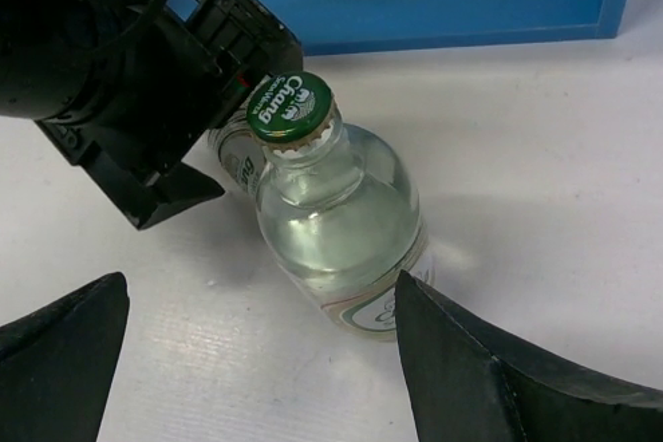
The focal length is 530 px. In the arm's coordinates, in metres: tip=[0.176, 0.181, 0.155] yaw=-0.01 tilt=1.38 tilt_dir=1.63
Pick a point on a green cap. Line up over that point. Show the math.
Green cap: at (288, 109)
Where the gripper would land: (371, 390)
Offset right in the picture ~ 0.013 m (measured parallel to the ground, though from here the point appears left of the landing spot)
Offset up in the picture ~ 0.053 m
Picture right, in the arm's axes = (cos(yaw), sin(yaw)) = (cos(-0.01), sin(-0.01)) = (1.000, -0.010)
Picture up, in the arm's axes = (-sin(yaw), cos(yaw)) = (0.010, 1.000)
Move = offset right * picture right + offset up * picture up = 0.013 * (1.000, -0.010) + 0.053 * (0.010, 1.000) = (0.014, 0.053) m
Target = tip + move = (0.176, 0.181) + (0.014, 0.053) = (0.190, 0.234) m
Distance to move = sqrt(0.014**2 + 0.053**2) = 0.055 m
Lined up before moving (within 0.02 m)? 0.055 >= 0.02, so no
